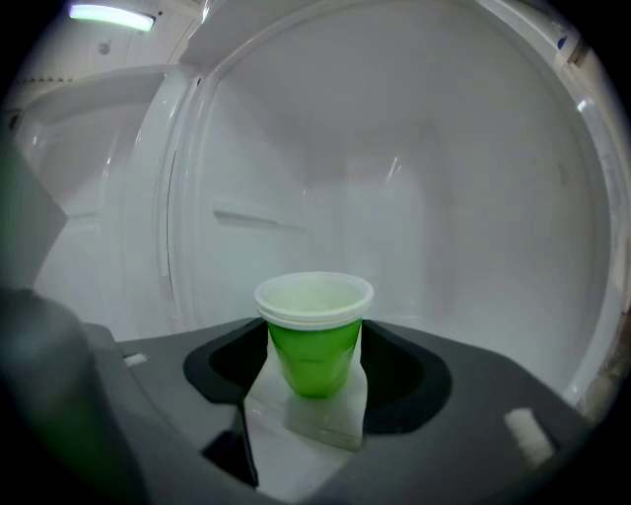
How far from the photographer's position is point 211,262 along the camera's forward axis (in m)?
0.105

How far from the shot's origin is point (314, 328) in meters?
0.063

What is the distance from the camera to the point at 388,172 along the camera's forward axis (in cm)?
16.7

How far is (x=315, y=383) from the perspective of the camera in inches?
3.09

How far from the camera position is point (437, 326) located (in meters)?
0.142

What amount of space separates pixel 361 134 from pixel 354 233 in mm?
142

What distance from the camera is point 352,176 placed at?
0.188 meters

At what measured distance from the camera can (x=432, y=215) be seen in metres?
0.148

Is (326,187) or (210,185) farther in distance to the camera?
(326,187)

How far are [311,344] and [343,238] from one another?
0.500 feet

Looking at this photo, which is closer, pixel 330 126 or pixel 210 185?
pixel 210 185

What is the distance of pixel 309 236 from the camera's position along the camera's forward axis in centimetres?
21.6

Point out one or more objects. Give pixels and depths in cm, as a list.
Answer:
- cup (315, 336): 6.6 cm

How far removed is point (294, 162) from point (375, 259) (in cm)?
16.9

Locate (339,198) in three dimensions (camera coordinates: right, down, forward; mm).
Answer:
(38, -69, 197)

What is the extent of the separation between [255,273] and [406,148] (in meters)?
0.237

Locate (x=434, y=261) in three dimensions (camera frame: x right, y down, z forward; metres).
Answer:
(0.146, 0.015, 0.149)

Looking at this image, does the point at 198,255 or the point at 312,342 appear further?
the point at 198,255
